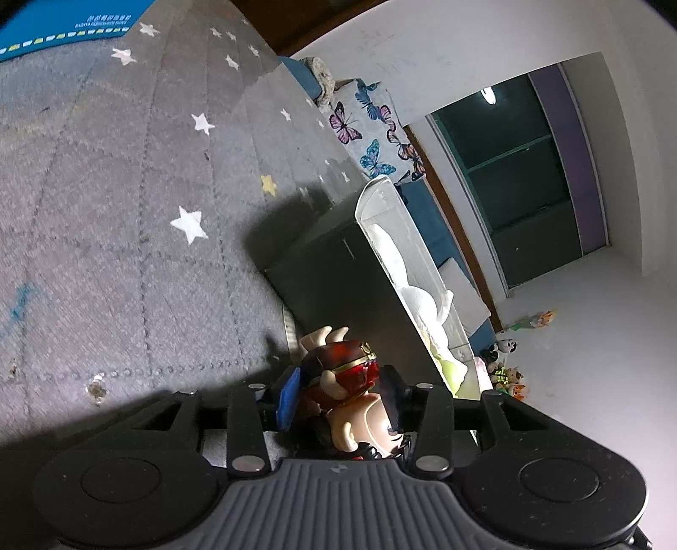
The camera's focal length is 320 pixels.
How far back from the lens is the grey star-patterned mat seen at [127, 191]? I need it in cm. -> around 12.3 centimetres
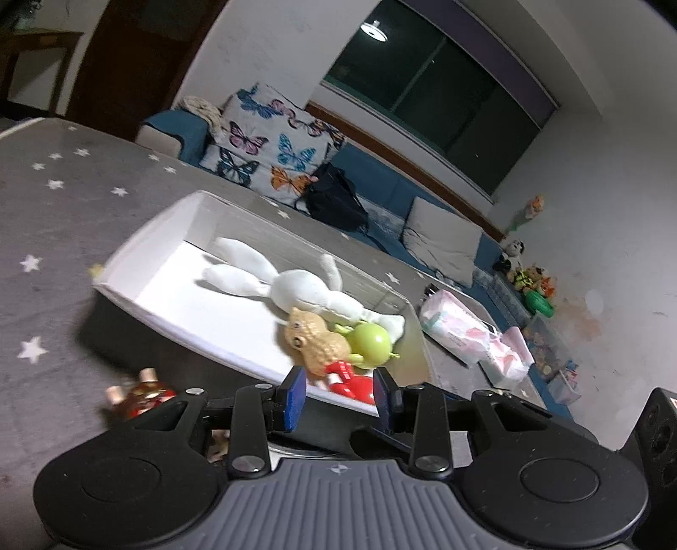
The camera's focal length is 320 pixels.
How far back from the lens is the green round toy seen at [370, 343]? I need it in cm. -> around 32.0 centimetres
